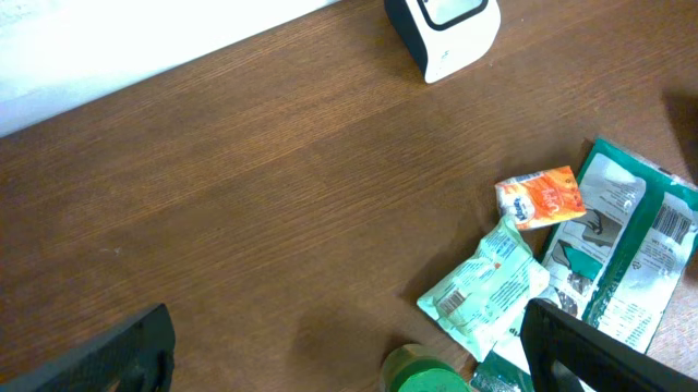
Set the gripper width for the green package at column 476, row 301: how wide is it?
a. 7 centimeters
b. 5 centimeters
c. 10 centimeters
Answer:
a
Estimate the camera's range to the green package at column 476, row 301.
a. 34 centimeters
b. 17 centimeters
c. 24 centimeters
d. 12 centimeters
Answer:
a
how long the green package at column 476, row 301 is?
a. 11 centimeters
b. 7 centimeters
c. 4 centimeters
d. 2 centimeters
Answer:
a
